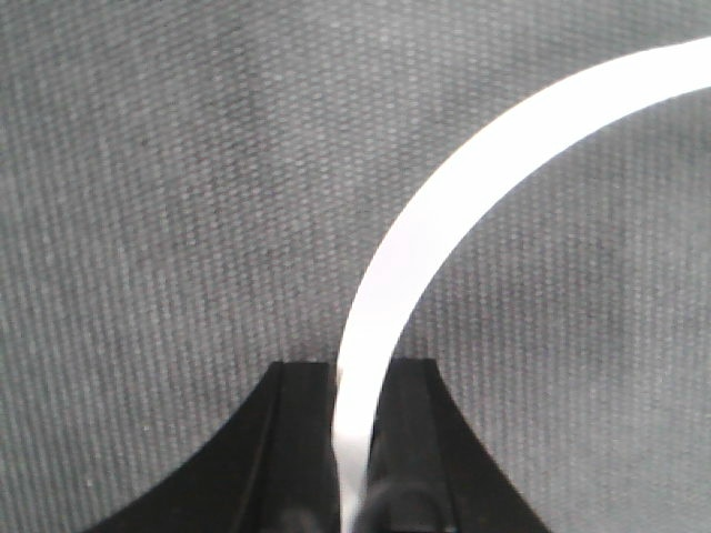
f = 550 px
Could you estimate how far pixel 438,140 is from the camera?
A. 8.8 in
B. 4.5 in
B
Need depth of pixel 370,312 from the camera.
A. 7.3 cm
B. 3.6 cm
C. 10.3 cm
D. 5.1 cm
C
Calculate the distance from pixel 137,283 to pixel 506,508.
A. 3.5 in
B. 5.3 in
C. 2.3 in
A
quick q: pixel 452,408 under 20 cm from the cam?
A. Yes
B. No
A
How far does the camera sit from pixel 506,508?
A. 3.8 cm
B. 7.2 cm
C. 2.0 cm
B
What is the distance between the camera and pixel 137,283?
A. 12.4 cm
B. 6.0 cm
A
